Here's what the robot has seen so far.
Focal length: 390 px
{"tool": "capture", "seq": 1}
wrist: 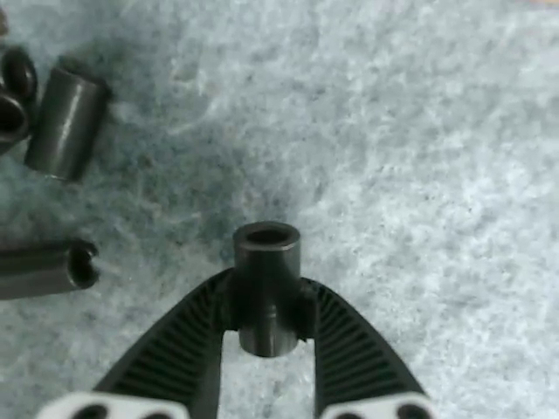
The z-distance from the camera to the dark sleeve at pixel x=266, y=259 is 4 in.
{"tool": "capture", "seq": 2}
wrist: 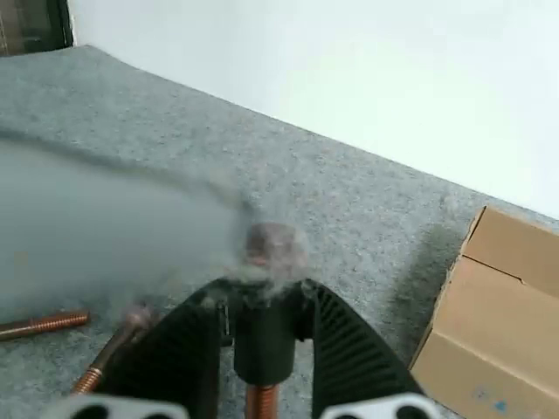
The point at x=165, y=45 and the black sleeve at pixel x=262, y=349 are 22 in apart.
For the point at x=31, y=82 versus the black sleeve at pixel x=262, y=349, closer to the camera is the black sleeve at pixel x=262, y=349.
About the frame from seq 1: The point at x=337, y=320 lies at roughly 4 in from the camera.
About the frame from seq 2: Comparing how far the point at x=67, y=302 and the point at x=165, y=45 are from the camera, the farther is the point at x=165, y=45.
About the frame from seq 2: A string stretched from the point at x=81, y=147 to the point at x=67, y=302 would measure 8 in.
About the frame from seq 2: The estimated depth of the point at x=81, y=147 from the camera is 16 in.
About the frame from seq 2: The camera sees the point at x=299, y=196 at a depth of 15 in.
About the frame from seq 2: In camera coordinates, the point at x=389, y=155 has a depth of 19 in.
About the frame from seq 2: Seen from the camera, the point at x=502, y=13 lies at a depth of 14 in.
